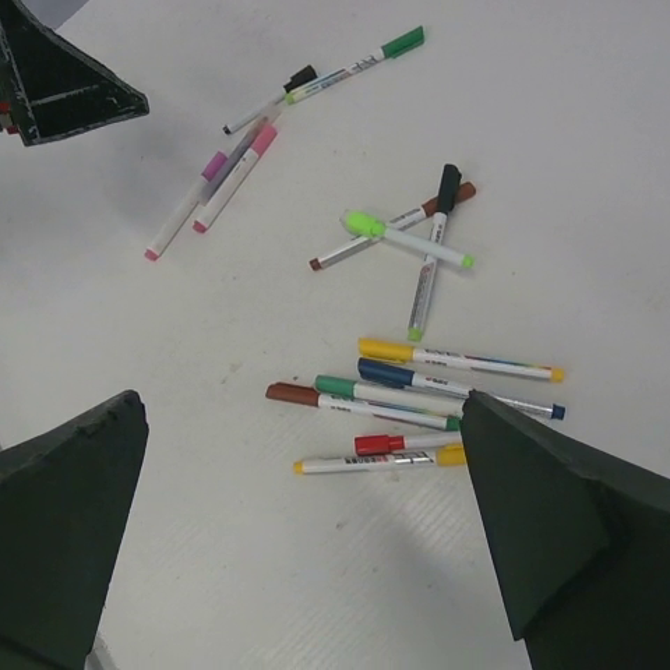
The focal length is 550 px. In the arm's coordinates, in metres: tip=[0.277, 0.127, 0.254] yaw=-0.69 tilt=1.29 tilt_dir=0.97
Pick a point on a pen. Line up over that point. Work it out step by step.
Pen: pixel (451, 177)
Where the gripper would land: (411, 496)
Gap right in the picture ≈ 0.049 m
Gap up in the picture ≈ 0.233 m
Picture right, in the arm's axes = (cos(yaw), sin(yaw)) = (cos(-0.69), sin(-0.69)) = (0.771, -0.637)
Picture up, in the arm's axes = (-sin(yaw), cos(yaw)) = (0.637, 0.771)
Move = gap right × picture right + gap up × picture up = 0.049 × (0.771, -0.637) + 0.233 × (0.637, 0.771) = (0.186, 0.148) m
Target = tip + move = (0.277, 0.127) + (0.186, 0.148) = (0.463, 0.275) m
Length of the move = √(0.186² + 0.148²) = 0.238 m
Lined up before moving (within 0.02 m)? 0.238 ≥ 0.02, so no
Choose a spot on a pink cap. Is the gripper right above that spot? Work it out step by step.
Pink cap: pixel (265, 138)
Where the gripper would land: (411, 496)
Gap right in the picture ≈ -0.112 m
Gap up in the picture ≈ 0.325 m
Picture right, in the arm's axes = (cos(yaw), sin(yaw)) = (cos(-0.69), sin(-0.69)) = (0.771, -0.637)
Picture up, in the arm's axes = (-sin(yaw), cos(yaw)) = (0.637, 0.771)
Move = gap right × picture right + gap up × picture up = -0.112 × (0.771, -0.637) + 0.325 × (0.637, 0.771) = (0.121, 0.322) m
Target = tip + move = (0.277, 0.127) + (0.121, 0.322) = (0.398, 0.449) m
Length of the move = √(0.121² + 0.322²) = 0.344 m
Lined up (within 0.02 m)? 0.344 ≥ 0.02, so no
